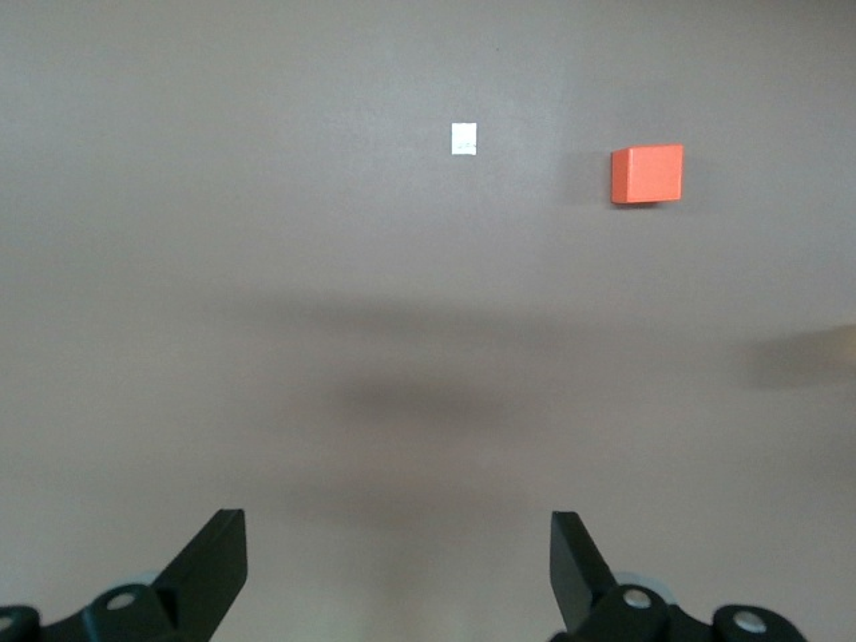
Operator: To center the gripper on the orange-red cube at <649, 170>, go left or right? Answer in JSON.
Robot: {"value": "right"}
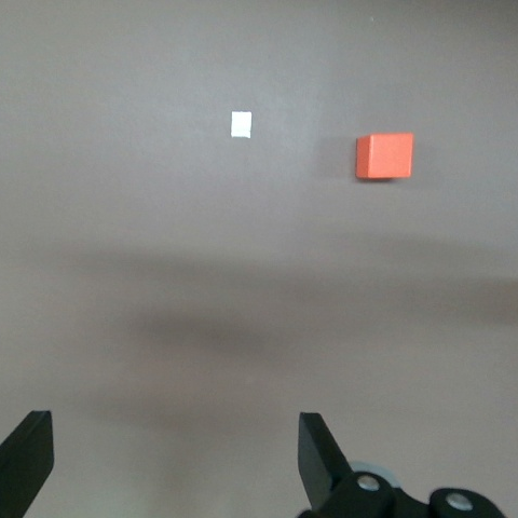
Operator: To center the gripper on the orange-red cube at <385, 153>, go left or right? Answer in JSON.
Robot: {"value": "right"}
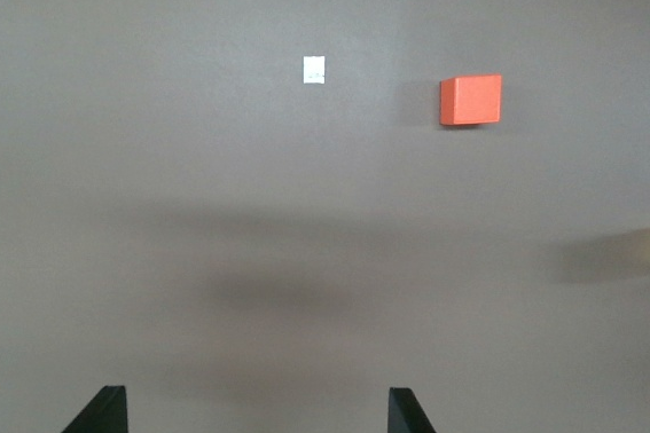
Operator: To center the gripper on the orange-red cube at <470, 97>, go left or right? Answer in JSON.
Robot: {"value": "right"}
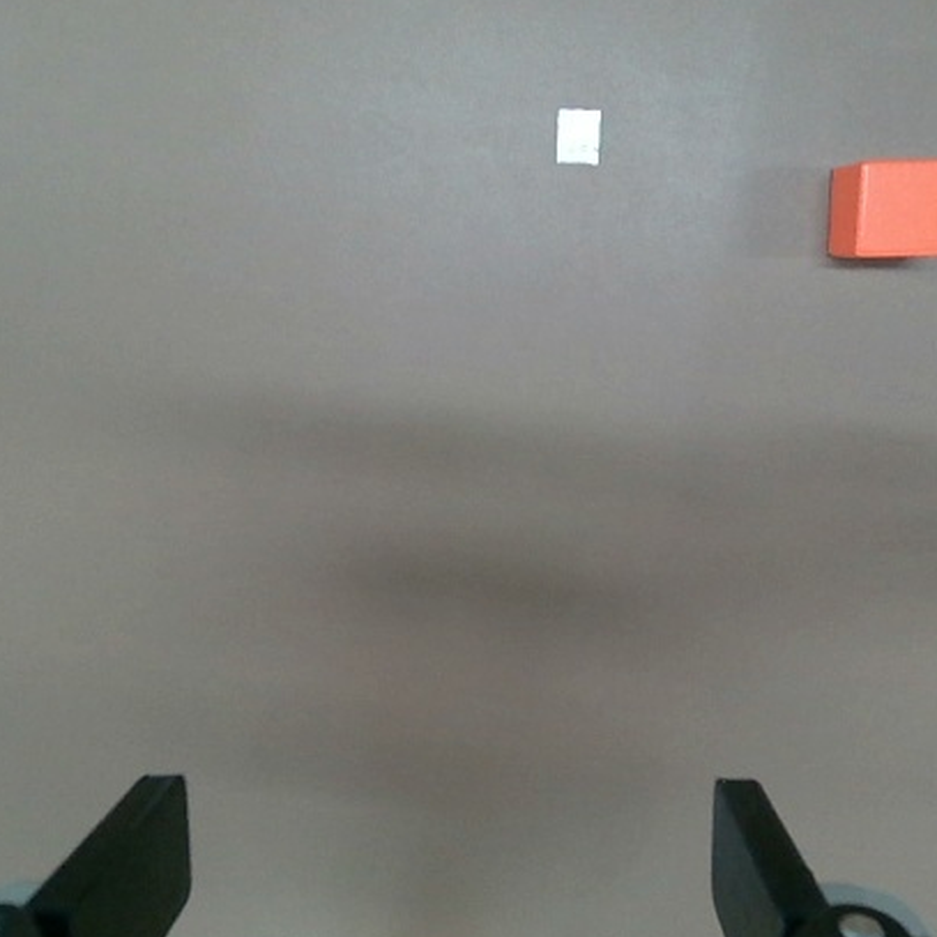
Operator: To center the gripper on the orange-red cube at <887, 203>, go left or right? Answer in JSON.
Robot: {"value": "right"}
